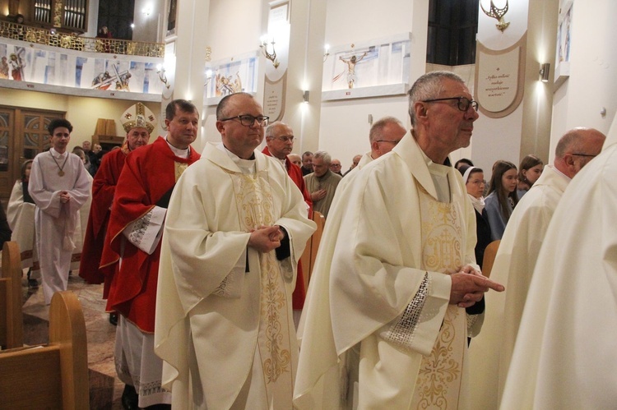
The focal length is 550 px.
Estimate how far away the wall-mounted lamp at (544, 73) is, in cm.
701.2
